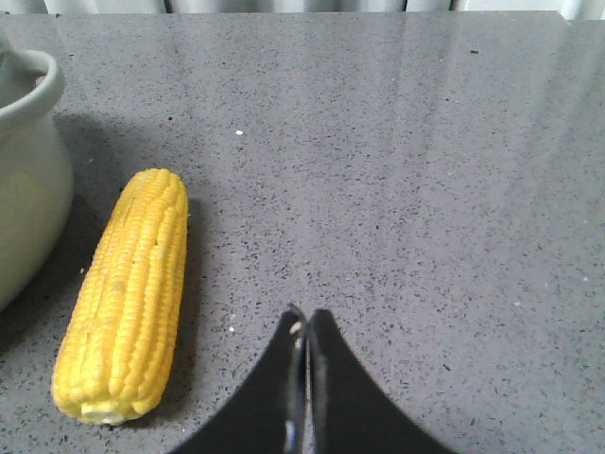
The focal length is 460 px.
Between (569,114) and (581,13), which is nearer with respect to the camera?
(569,114)

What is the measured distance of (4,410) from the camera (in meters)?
0.233

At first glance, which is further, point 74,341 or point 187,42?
point 187,42

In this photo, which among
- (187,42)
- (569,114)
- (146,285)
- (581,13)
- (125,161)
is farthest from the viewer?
(581,13)

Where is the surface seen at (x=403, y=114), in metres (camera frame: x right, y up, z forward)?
(0.087, 0.092, 0.416)

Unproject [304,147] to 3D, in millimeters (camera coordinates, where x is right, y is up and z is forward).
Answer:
(-1, 58, 383)

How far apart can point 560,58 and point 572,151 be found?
0.552 feet

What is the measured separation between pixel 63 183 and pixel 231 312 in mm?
125

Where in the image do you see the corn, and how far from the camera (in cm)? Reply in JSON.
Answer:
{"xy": [128, 293], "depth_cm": 22.6}

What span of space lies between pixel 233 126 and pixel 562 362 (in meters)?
0.299

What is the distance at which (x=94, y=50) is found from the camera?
510 mm

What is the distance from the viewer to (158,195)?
0.281 metres

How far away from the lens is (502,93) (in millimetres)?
439

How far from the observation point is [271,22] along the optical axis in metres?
0.561

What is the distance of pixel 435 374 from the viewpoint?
24.3cm

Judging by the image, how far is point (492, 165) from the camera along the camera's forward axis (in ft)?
1.192

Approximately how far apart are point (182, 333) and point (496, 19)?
0.515m

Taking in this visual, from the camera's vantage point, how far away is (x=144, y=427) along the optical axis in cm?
22.7
